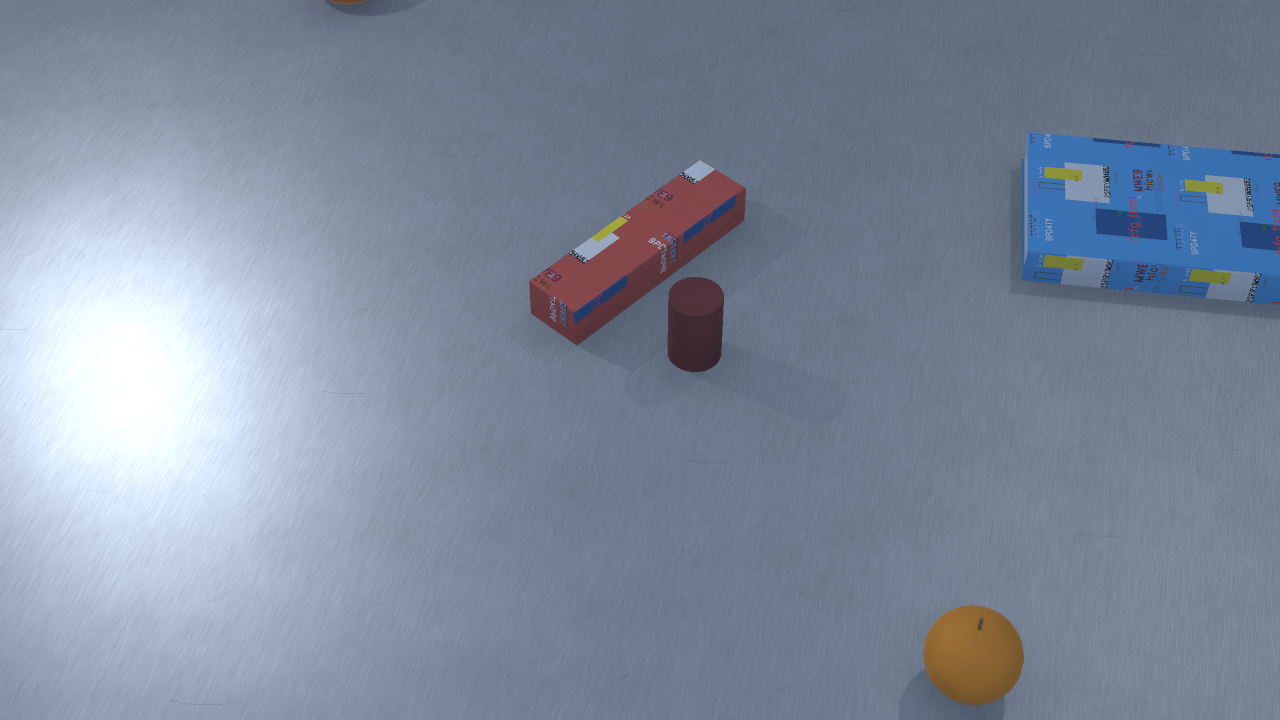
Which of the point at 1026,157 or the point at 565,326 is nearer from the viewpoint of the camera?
the point at 565,326

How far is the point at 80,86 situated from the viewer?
1564 millimetres

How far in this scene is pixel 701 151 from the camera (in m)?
1.507

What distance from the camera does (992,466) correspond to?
4.207ft

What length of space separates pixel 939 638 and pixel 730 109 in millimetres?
569

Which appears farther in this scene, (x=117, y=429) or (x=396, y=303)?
(x=396, y=303)

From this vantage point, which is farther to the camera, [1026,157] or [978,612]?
[1026,157]

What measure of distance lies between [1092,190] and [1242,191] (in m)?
0.115

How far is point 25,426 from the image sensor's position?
4.289 feet

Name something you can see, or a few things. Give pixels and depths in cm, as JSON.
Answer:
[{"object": "box", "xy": [637, 252], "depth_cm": 137.6}]

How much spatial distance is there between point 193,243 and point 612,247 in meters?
0.327

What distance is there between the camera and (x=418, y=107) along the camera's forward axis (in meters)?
1.545

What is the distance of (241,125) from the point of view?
152.9 cm

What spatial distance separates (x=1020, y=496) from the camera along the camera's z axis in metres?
1.264

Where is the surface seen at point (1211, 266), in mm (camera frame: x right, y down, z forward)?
(420, -69, 1375)

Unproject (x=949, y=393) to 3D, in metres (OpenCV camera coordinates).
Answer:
(0.220, 0.024, 1.328)

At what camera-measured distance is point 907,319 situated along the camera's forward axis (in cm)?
137.8

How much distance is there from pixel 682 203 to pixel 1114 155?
34.4 cm
